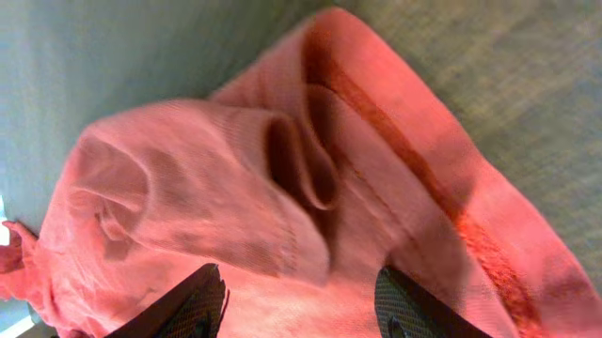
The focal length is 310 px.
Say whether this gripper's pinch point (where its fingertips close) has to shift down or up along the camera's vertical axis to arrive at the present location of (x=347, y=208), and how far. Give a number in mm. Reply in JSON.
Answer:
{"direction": "up", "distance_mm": 22}

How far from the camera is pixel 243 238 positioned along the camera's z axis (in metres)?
0.126

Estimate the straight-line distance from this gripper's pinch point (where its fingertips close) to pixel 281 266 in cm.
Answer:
2.7

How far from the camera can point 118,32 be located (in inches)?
4.99

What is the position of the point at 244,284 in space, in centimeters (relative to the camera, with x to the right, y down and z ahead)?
(-2.6, 5.5, 14.5)

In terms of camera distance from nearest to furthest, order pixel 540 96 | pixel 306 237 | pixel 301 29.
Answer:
pixel 540 96 < pixel 301 29 < pixel 306 237

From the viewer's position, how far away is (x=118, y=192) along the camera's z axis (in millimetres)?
164

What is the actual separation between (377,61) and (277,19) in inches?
1.24

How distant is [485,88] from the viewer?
0.065 meters

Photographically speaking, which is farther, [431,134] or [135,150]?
[135,150]

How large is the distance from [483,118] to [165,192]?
4.87 inches

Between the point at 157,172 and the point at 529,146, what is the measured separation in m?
0.131

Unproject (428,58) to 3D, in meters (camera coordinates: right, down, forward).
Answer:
(0.030, -0.025, 0.069)

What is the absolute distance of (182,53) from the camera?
11.1cm

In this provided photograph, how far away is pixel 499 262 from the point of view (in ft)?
0.258

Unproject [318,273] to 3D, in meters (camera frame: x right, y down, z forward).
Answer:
(0.008, 0.040, 0.114)

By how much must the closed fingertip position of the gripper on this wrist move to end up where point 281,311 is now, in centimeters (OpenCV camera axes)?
(-0.7, 3.1, 4.4)

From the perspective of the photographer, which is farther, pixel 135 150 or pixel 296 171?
pixel 135 150

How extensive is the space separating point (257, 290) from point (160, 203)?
6.0 cm

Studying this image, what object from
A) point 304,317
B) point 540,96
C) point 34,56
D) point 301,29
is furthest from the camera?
point 34,56

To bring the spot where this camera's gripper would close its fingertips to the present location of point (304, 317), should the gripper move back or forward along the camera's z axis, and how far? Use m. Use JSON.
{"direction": "forward", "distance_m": 0.038}

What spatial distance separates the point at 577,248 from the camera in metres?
0.067

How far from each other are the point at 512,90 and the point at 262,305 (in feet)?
0.431

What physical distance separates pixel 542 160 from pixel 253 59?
80 millimetres

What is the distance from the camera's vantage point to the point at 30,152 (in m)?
0.256

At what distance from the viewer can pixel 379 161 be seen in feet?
0.281

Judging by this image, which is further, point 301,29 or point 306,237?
point 306,237
